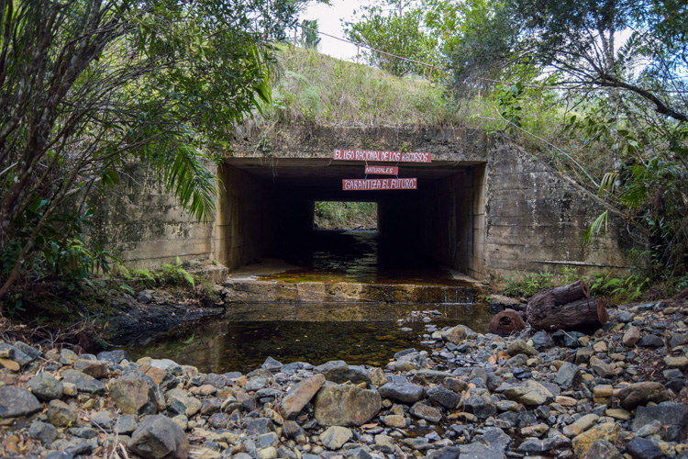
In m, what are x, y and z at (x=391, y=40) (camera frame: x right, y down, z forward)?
(1.52, -6.05, 14.41)

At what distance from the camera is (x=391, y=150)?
831cm

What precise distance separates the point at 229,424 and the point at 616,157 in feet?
23.2

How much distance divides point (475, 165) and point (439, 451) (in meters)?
6.81

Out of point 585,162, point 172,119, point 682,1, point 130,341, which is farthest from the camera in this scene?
point 585,162

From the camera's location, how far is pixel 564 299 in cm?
540

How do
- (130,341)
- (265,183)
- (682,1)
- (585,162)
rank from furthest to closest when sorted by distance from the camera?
(265,183)
(585,162)
(130,341)
(682,1)

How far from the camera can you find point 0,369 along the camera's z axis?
2795mm

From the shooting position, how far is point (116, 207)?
682cm

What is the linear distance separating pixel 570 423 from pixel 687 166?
333 cm

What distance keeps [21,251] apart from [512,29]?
15.7 feet

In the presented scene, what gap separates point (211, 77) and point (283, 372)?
284 cm

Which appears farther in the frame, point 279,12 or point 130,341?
point 130,341

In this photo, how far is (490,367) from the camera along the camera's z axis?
4.64 metres

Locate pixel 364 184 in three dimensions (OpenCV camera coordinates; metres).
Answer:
(0.39, -0.83, 8.42)

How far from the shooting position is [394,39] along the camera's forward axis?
47.3 feet

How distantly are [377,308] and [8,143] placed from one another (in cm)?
551

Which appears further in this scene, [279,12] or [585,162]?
[585,162]

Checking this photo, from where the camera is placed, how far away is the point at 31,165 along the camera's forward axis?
355 centimetres

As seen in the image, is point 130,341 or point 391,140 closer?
point 130,341

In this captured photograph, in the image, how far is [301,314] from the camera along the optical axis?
7.22 metres

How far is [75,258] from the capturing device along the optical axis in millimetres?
5000

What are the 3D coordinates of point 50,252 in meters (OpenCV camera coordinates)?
(-3.03, 0.24, 4.64)
